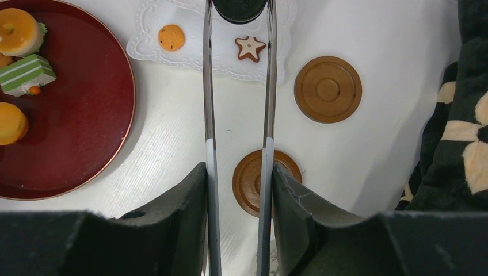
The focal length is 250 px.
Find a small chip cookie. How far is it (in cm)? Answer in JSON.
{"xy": [170, 34], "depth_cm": 39.3}
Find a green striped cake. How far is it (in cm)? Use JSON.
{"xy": [29, 73], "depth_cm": 35.7}
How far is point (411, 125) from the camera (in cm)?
41.3
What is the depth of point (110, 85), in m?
0.390
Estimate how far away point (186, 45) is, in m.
0.397
